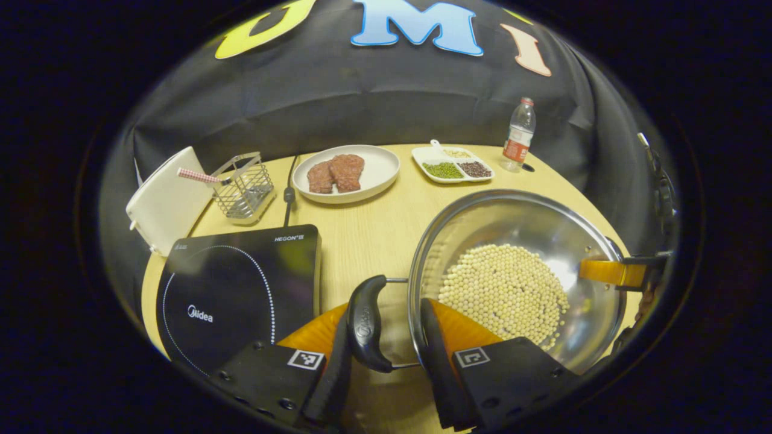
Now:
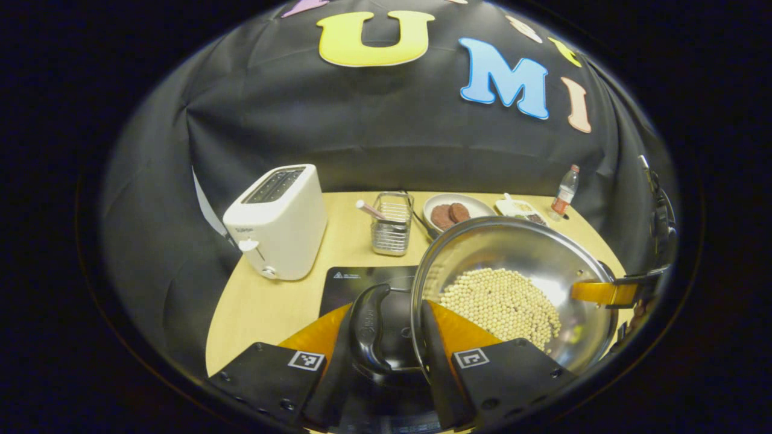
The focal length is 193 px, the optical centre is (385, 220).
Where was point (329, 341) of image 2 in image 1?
on the gripper
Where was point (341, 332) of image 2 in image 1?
on the gripper
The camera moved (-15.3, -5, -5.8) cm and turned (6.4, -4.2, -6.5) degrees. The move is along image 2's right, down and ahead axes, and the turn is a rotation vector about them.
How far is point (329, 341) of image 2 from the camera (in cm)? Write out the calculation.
Same point in image 1: it moves with the camera, so can't triangulate
Estimated depth ≈ 8.4 cm
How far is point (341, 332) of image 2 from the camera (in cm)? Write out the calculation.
Same point in image 1: it moves with the camera, so can't triangulate
Estimated depth ≈ 9.6 cm
